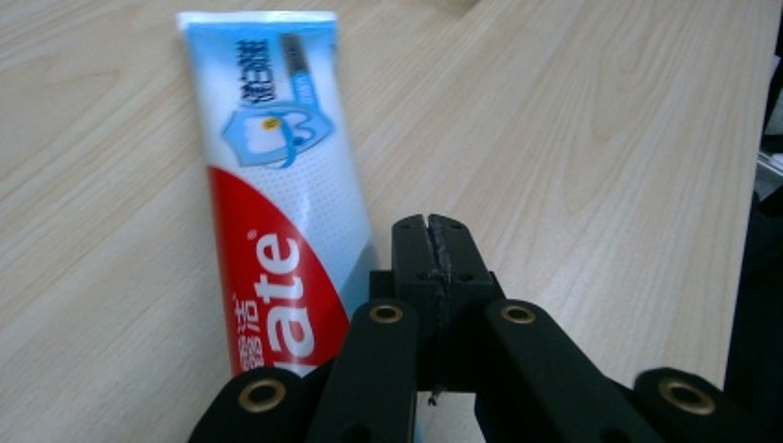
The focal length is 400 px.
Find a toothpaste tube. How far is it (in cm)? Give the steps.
Position in the image: (292, 222)
Endpoints: (213, 198), (355, 176)
Apparent size = sqrt((355 - 213)^2 + (198 - 176)^2) = 144 px
True size ≈ 4.0 cm
Distance = focal length * true size / apparent size = 400 * 4.0 / 144 = 11.1 cm
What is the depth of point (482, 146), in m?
0.158
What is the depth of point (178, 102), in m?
0.144
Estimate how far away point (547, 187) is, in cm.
15.5
